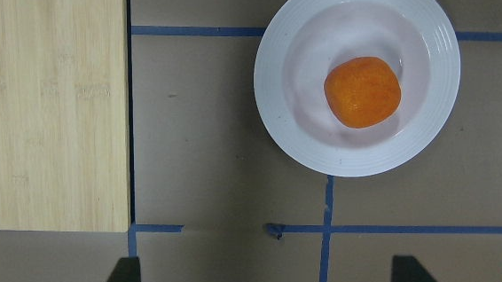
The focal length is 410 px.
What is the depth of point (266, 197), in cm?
50.3
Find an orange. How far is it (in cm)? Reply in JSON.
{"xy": [363, 91], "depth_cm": 41.1}
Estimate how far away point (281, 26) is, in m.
0.430
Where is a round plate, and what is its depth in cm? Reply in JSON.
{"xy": [353, 13], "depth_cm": 44.4}
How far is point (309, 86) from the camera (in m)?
0.470
